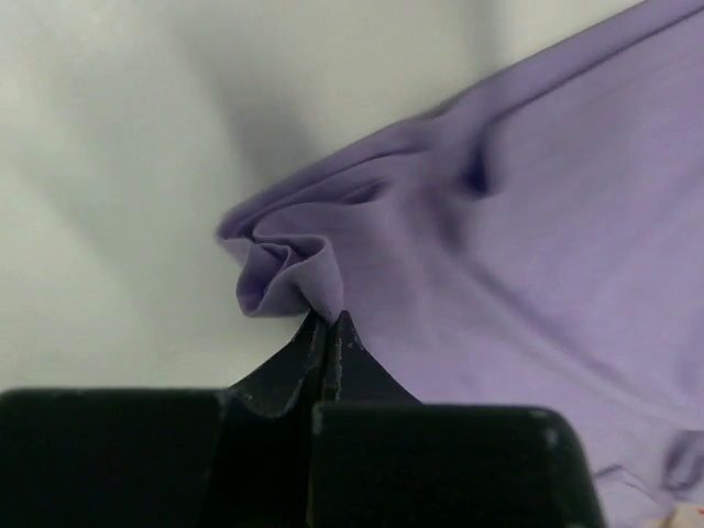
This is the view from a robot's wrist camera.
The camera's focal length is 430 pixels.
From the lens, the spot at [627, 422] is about 13.4 in away.
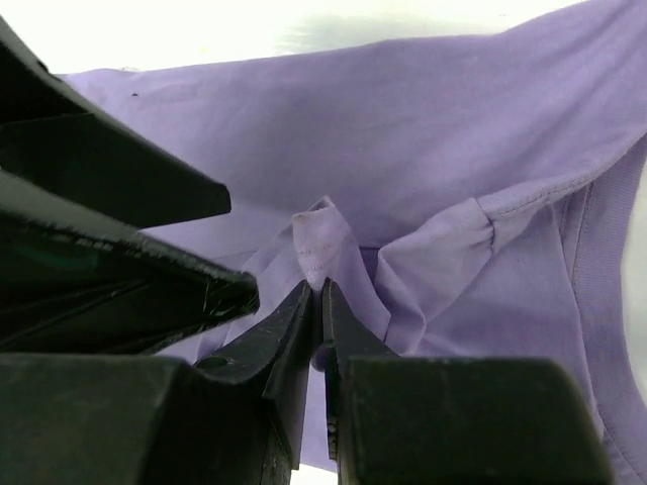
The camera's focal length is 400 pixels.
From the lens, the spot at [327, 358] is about 3.1 in away.
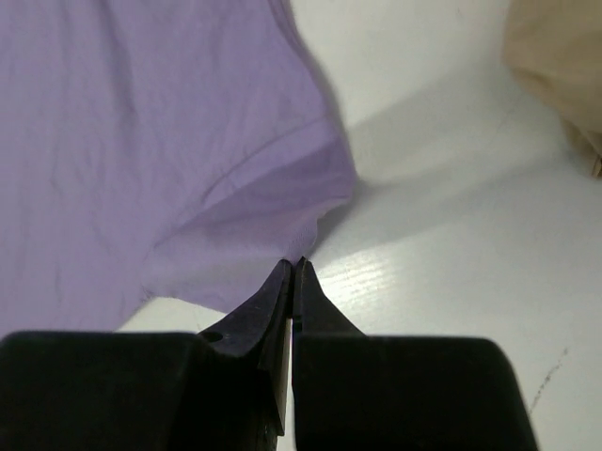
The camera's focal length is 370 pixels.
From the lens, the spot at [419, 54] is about 8.4 in away.
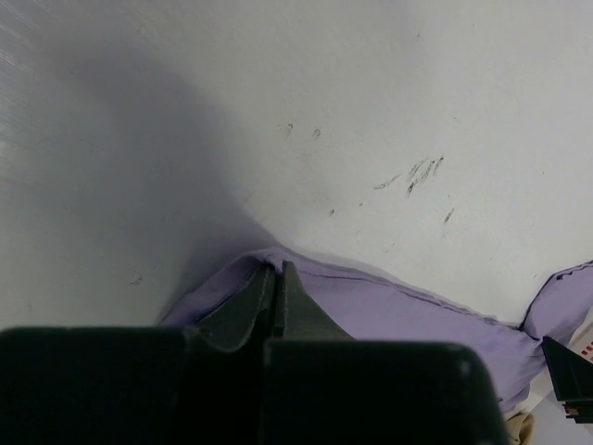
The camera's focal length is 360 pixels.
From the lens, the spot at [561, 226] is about 12.4 in away.
